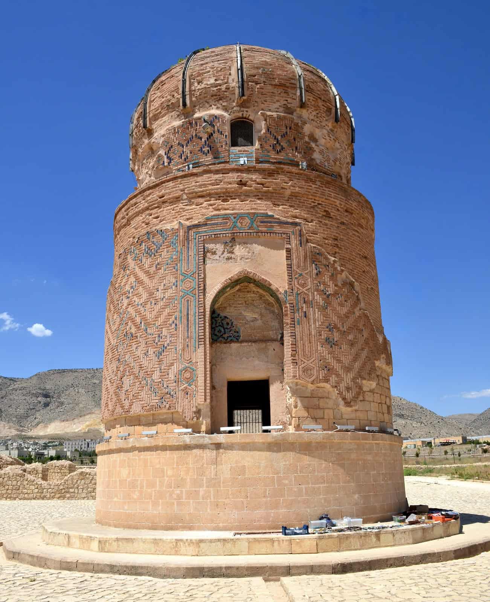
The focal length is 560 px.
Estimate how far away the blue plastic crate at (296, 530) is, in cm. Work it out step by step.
Edges: (281, 531), (308, 529)
True size ≈ 35.3 cm
Size in the image = √((308 - 281)² + (531 - 529)²) = 27 px
Depth = focal length × true size / size in the image = 560 × 35.3 / 27 = 732.1 cm
